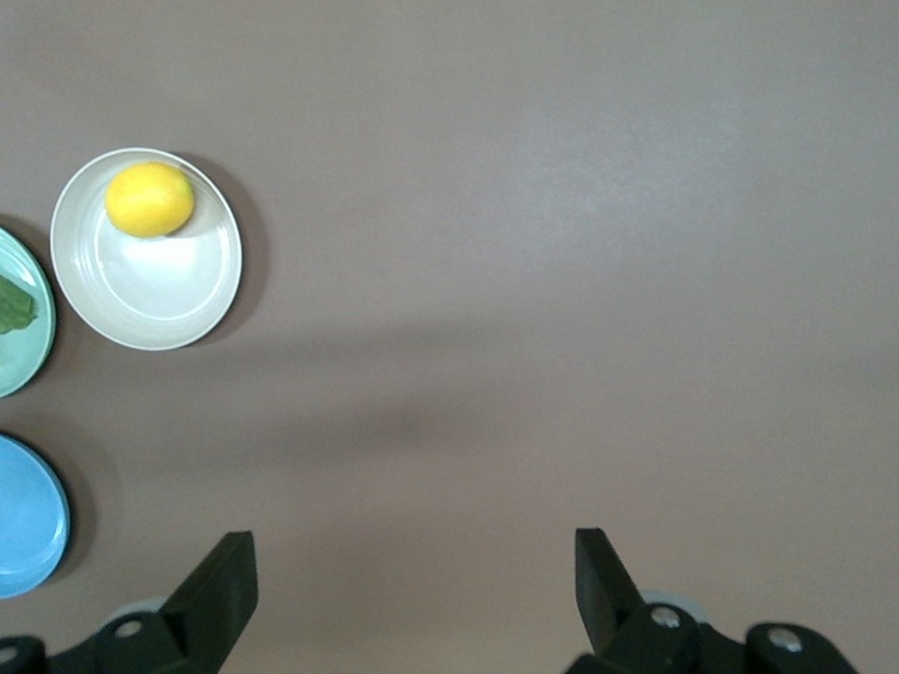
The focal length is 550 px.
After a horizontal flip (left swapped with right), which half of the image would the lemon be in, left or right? right
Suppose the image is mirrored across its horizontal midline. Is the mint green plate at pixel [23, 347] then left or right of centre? left
